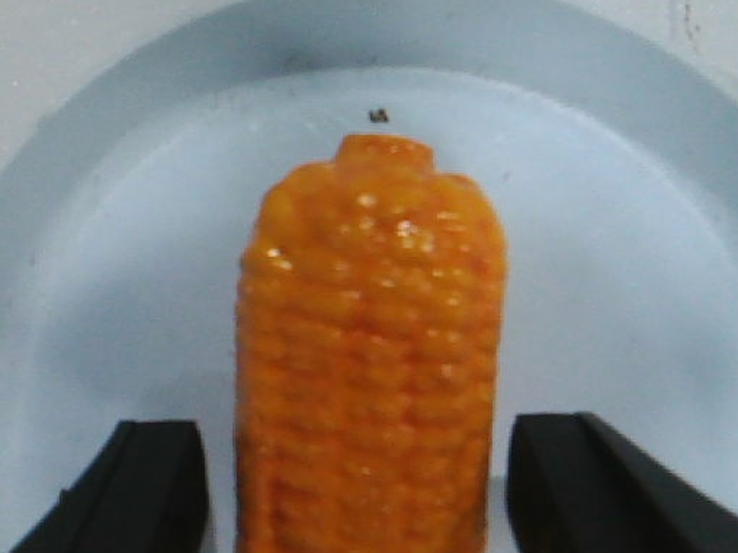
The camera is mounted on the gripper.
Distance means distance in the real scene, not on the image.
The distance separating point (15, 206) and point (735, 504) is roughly 162 mm.
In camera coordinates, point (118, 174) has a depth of 151 mm.
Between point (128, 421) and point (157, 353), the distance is 41 mm.
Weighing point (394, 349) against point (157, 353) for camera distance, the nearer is point (394, 349).
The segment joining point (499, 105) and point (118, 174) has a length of 82 mm.
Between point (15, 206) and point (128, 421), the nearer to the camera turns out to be point (128, 421).
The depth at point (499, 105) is 155 mm.
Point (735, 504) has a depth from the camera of 150 mm.
